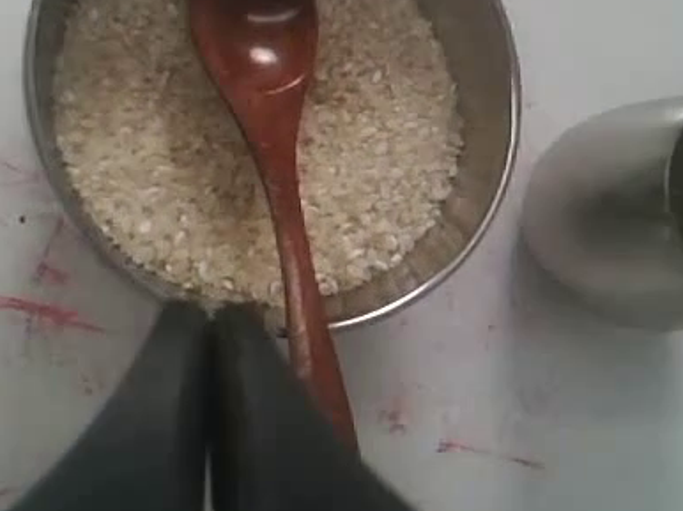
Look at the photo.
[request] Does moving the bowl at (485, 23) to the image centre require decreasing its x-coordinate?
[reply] yes
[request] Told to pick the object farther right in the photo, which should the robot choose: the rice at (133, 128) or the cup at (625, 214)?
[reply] the cup
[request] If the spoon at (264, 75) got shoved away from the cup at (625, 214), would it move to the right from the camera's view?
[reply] no
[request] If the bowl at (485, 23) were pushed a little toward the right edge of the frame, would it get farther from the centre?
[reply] yes
